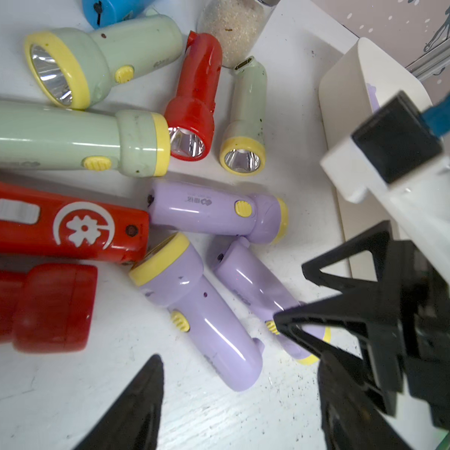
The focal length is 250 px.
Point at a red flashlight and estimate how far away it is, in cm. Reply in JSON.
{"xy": [189, 110], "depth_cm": 20.3}
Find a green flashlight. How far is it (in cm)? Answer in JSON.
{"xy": [80, 63], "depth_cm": 16.1}
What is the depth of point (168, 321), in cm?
19.7
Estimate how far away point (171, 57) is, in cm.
22.8
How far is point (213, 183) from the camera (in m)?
0.249
